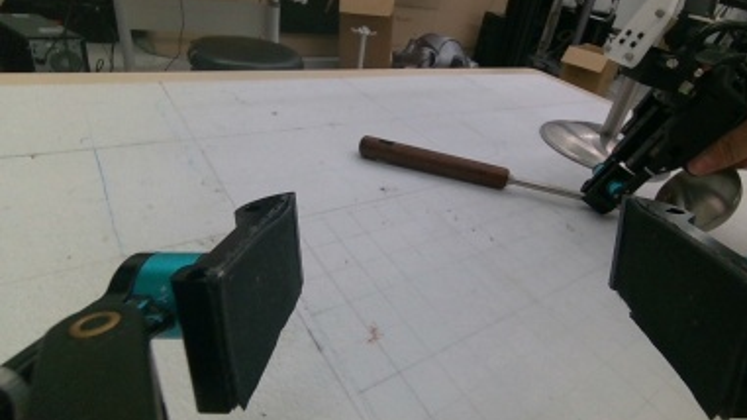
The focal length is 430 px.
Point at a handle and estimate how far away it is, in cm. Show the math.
Location: (414, 157)
Opposite edges: (359, 145), (506, 179)
Size in the image = sqrt((506 - 359)**2 + (179 - 145)**2) = 151 px
Physical size ~ 12.5 cm
Distance = focal length * physical size / size in the image = 430 * 12.5 / 151 = 35.6 cm
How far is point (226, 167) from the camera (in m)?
0.309
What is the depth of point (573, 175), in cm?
41.2
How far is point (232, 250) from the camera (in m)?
0.072
